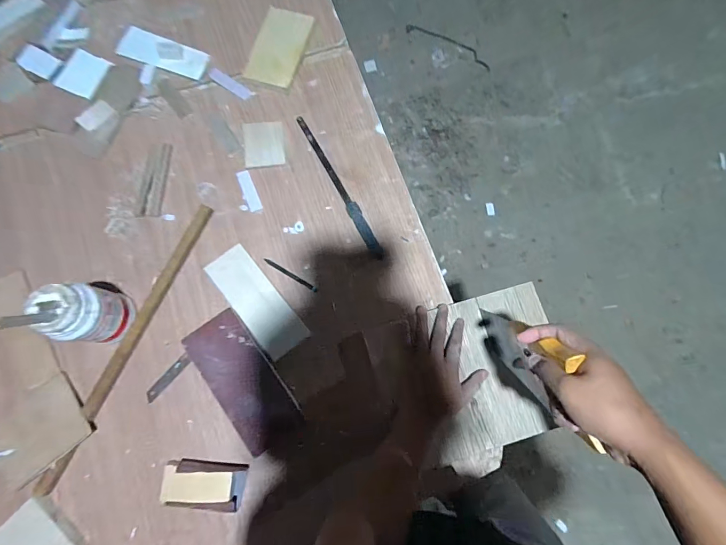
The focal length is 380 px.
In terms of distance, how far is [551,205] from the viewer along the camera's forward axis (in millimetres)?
1442

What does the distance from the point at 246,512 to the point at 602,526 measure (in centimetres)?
116.7

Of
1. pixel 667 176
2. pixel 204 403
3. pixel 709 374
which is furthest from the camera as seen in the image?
pixel 667 176

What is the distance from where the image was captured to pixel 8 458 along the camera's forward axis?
1.804 ft

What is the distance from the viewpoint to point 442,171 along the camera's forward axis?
145.6cm

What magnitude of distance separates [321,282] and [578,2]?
191.4 cm

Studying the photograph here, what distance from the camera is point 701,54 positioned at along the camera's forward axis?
5.520 ft

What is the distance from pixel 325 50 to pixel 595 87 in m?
1.334

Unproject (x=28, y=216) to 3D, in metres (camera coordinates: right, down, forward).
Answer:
(-0.544, -0.092, 0.612)

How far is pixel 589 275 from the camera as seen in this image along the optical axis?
1.378m

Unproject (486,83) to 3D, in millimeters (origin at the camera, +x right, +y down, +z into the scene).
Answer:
(503, -768, 1534)

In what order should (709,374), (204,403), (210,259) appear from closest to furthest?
(204,403) → (210,259) → (709,374)

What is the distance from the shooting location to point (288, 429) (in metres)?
0.565

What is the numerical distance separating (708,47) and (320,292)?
2.140m

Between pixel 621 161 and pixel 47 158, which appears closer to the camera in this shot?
pixel 47 158

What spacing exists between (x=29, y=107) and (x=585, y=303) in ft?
5.289

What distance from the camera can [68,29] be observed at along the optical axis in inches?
27.46

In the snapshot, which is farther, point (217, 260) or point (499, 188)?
point (499, 188)

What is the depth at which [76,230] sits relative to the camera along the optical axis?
0.619 metres

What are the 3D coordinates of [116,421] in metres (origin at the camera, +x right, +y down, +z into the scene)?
(-0.366, 0.221, 0.560)

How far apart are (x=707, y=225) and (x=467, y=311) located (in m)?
1.414

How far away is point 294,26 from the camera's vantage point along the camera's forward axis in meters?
0.713

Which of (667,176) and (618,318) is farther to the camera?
(667,176)
